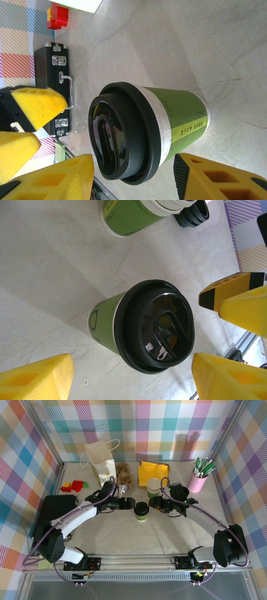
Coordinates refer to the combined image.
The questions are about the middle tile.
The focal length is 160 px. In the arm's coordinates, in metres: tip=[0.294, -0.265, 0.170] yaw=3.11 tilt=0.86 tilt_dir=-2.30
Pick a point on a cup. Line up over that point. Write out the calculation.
Cup: pixel (141, 325)
Spot straight below the gripper: (62, 342)
Gap right in the image ≈ 0.030 m
Gap up in the image ≈ 0.022 m
Image right, in the arm's axes = (cos(yaw), sin(yaw)) = (cos(3.11), sin(3.11)) = (-1.000, 0.032)
Image up, in the arm's axes = (-sin(yaw), cos(yaw)) = (-0.032, -1.000)
Move = gap right × image right + gap up × image up = 0.030 × (-1.000, 0.032) + 0.022 × (-0.032, -1.000) = (-0.031, -0.021) m
New position = tip + move = (0.294, -0.265) + (-0.031, -0.021) = (0.263, -0.286) m
Distance to move = √((-0.031)² + (-0.021)²) = 0.037 m
Lined up before moving (within 0.02 m)? 0.037 ≥ 0.02, so no
